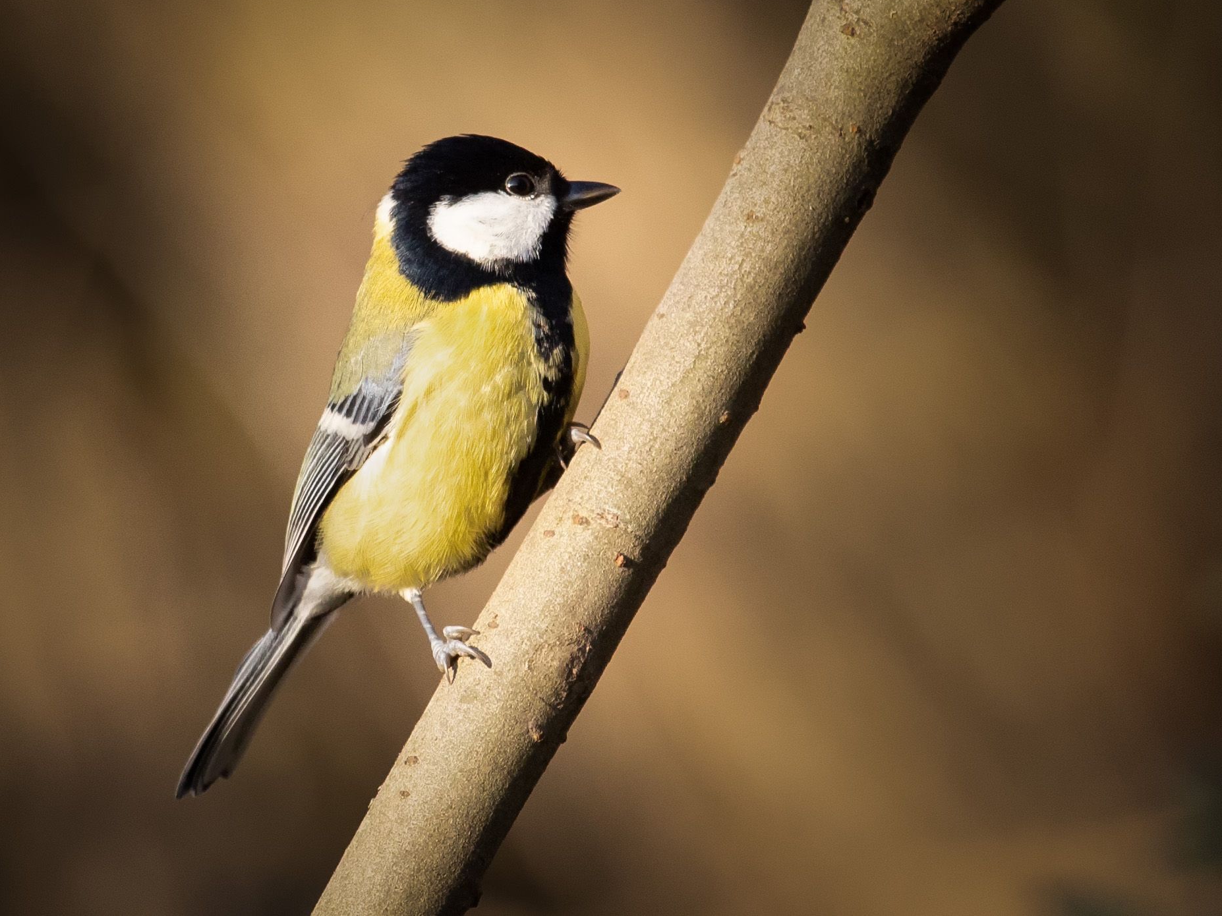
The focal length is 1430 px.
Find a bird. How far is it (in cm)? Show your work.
Pixel: (430, 412)
Edge pixels: (203, 791), (538, 157)
Size in the image = √((538 - 203)² + (791 - 157)²) = 717 px
Actual size ≈ 12.7 cm
Distance from the camera = focal length · actual size / size in the image = 1430 · 12.7 / 717 = 25.3 cm
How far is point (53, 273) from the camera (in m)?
0.316
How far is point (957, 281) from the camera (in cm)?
33.4
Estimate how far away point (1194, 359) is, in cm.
33.1
